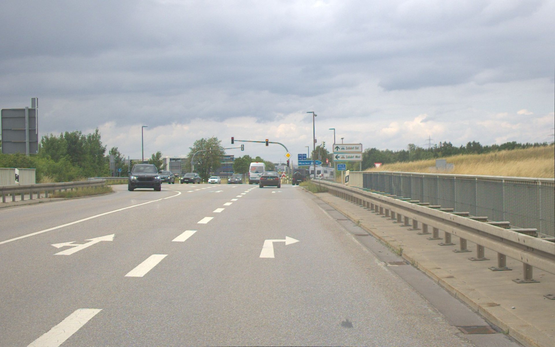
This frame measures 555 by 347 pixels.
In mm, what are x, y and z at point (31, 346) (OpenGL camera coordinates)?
(-2039, -1464, -8288)

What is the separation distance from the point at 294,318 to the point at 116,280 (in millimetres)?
3790

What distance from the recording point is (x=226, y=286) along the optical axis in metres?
12.6

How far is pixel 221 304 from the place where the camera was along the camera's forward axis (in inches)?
427

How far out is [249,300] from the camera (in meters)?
11.3

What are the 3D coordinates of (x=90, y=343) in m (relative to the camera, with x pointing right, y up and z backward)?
(-1.61, -1.49, -8.57)

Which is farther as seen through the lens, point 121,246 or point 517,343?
point 121,246

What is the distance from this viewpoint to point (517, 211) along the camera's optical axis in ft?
53.1

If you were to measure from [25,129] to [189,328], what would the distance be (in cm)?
5474

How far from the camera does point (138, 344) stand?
847 cm

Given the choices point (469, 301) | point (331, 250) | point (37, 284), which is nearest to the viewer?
point (469, 301)

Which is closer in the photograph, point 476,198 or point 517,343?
point 517,343

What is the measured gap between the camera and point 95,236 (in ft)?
69.5

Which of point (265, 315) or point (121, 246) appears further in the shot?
point (121, 246)

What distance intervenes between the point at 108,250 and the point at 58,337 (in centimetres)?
918

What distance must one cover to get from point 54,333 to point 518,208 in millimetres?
9333

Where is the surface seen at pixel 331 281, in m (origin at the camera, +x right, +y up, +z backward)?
(0.75, -1.48, -13.24)

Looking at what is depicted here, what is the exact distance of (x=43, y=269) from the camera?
1448 centimetres

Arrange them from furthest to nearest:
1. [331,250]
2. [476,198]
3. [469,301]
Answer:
[476,198]
[331,250]
[469,301]

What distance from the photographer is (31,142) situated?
6190 cm

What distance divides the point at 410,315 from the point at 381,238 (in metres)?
10.6

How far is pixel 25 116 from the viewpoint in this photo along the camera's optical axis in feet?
203

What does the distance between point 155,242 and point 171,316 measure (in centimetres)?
959
